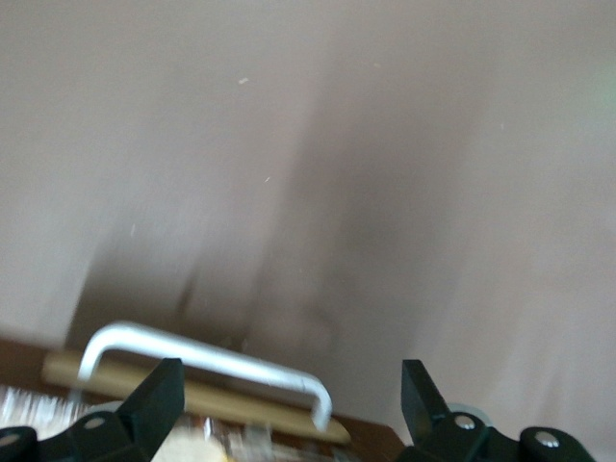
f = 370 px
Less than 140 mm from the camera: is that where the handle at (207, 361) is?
Nope
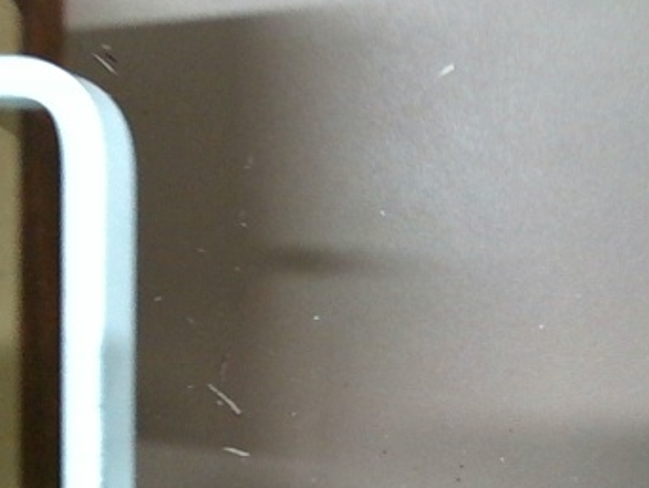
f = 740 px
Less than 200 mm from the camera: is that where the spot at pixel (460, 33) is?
Nope
